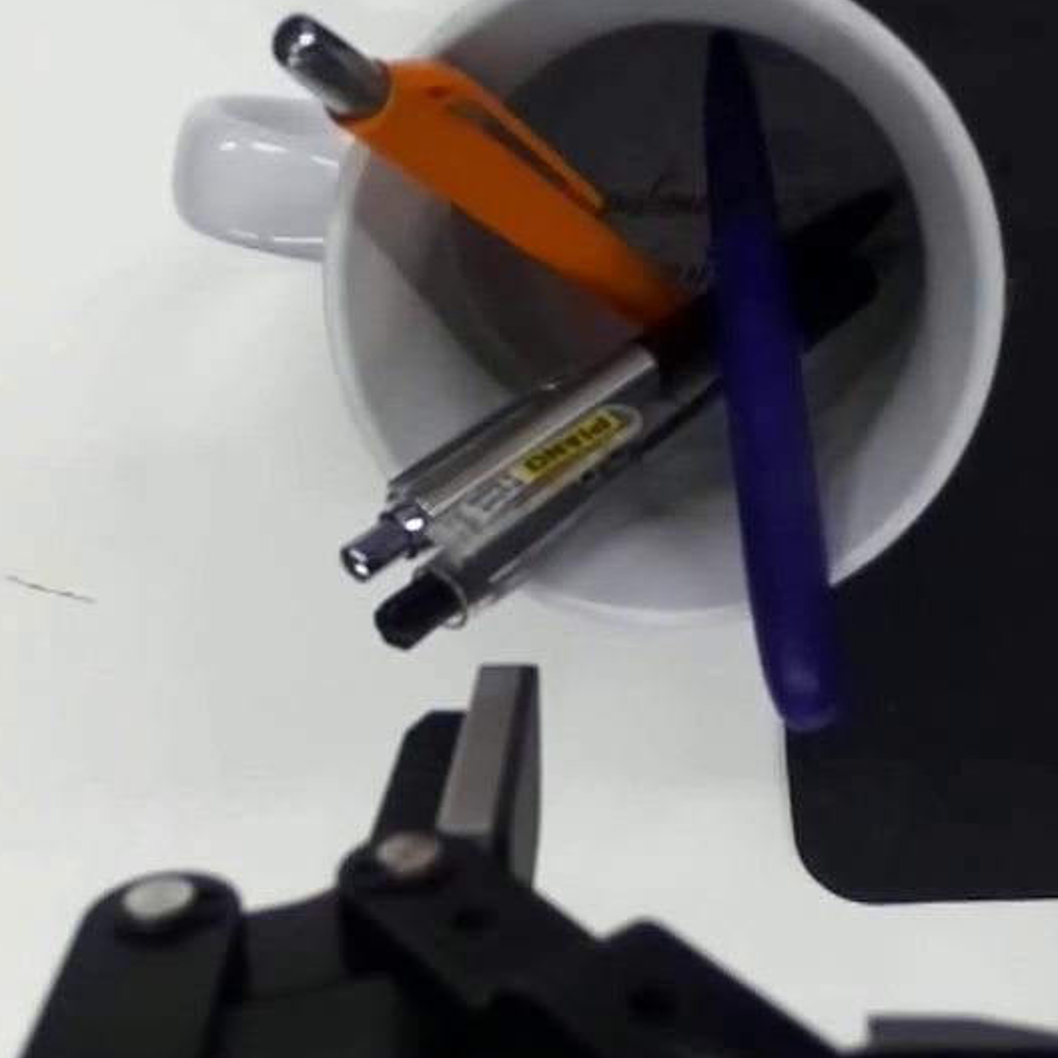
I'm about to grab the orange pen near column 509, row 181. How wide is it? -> 1.4 centimetres.
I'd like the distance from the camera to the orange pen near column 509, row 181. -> 18.1 centimetres.
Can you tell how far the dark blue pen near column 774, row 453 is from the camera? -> 18.4 centimetres.
